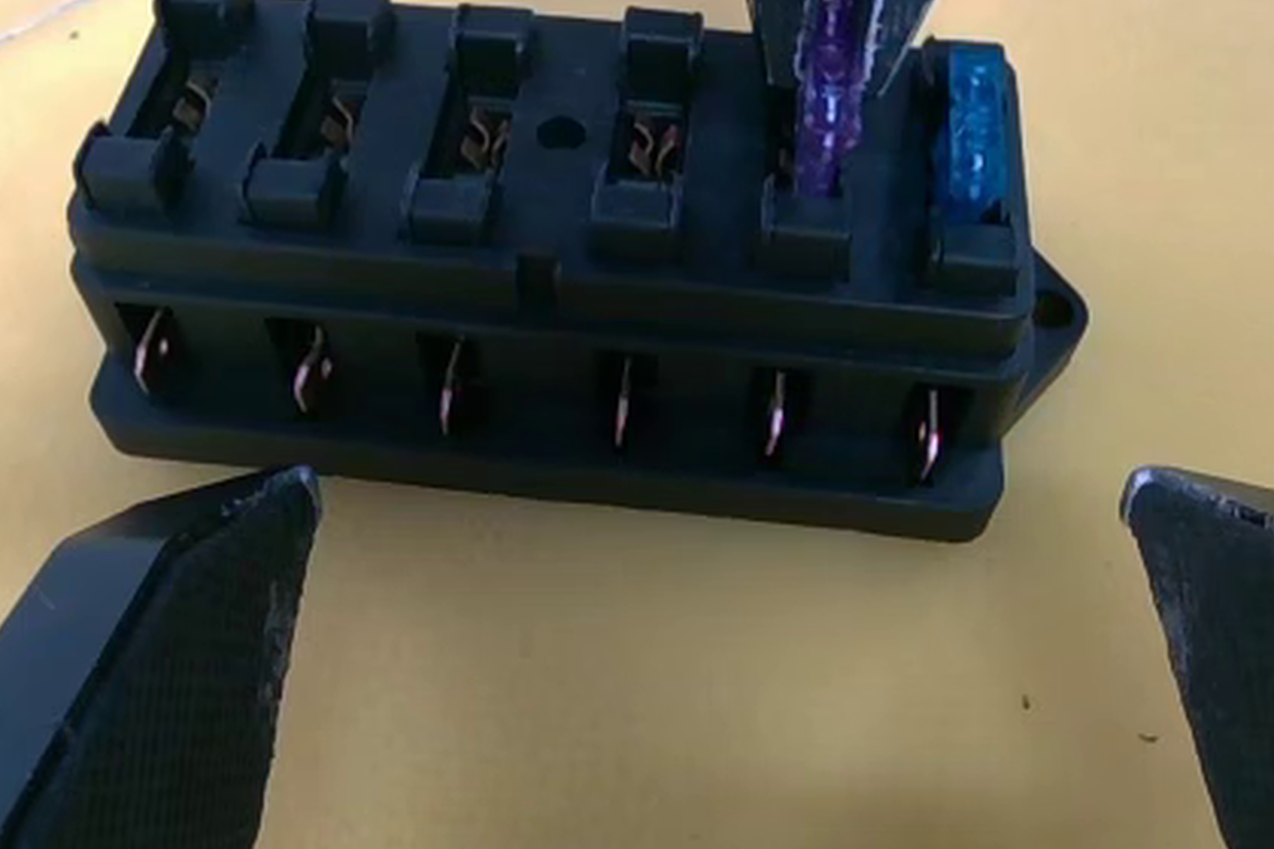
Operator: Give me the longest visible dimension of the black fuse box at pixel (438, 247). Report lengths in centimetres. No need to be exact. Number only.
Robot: 11
